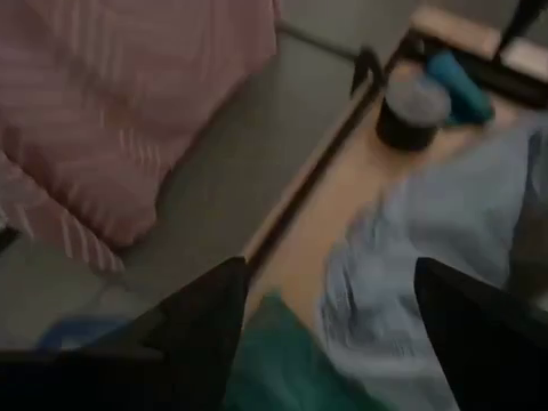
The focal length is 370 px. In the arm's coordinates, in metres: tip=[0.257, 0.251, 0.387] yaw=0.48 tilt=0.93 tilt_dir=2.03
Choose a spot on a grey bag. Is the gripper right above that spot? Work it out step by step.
Grey bag: at (533, 212)
Going straight down, the gripper lands at: (308, 392)
Gap right in the image ≈ 0.181 m
Gap up in the image ≈ 0.116 m
Image right, in the arm's axes = (cos(yaw), sin(yaw)) = (cos(0.48), sin(0.48)) = (0.887, 0.462)
Image up, in the arm's axes = (-sin(yaw), cos(yaw)) = (-0.462, 0.887)
Move = gap right × image right + gap up × image up = 0.181 × (0.887, 0.462) + 0.116 × (-0.462, 0.887) = (0.107, 0.187) m
Target = tip + move = (0.257, 0.251) + (0.107, 0.187) = (0.364, 0.438) m
Distance to move = √(0.107² + 0.187²) = 0.215 m
Lined up (within 0.02 m)? 0.215 ≥ 0.02, so no
